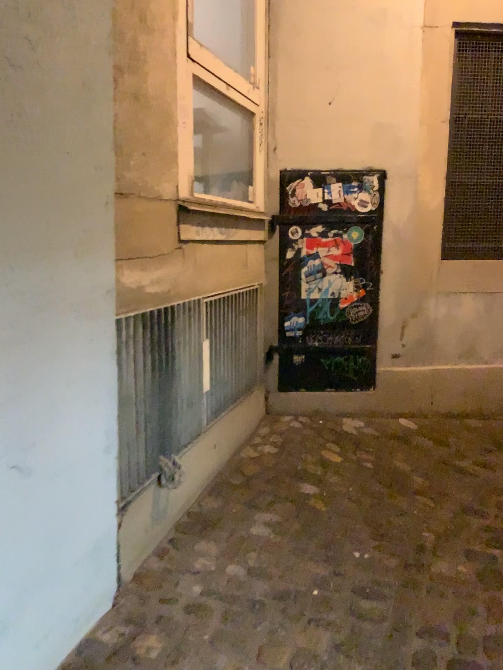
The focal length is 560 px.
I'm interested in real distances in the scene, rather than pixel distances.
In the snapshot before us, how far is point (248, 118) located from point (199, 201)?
2.38ft

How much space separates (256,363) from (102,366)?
1594 millimetres

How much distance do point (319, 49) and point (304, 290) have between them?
4.19 ft

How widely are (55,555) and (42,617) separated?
0.16 m

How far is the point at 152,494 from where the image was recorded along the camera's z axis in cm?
195

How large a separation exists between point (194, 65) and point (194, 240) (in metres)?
0.68

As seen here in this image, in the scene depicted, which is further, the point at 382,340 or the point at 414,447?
the point at 382,340

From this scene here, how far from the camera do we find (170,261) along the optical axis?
6.78 ft

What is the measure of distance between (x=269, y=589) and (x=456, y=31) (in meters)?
3.00

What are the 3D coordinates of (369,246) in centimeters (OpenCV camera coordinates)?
(67, -46, 317)

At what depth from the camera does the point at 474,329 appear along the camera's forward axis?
3.27m

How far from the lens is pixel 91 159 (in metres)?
1.49

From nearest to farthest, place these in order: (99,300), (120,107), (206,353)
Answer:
(99,300)
(120,107)
(206,353)

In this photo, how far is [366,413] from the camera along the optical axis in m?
3.29

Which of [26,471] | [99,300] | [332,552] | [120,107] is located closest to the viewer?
[26,471]

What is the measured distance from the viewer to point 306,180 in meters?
3.07

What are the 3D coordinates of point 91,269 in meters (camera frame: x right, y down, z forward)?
(-0.43, -0.16, 1.53)

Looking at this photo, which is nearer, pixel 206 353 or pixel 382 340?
pixel 206 353

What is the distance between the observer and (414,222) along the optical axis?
3141 millimetres

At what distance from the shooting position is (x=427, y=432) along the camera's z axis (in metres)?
3.14

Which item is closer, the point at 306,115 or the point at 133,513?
the point at 133,513

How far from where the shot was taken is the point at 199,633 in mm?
1663

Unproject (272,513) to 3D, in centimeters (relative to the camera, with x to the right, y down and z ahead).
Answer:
(9, 76, 230)
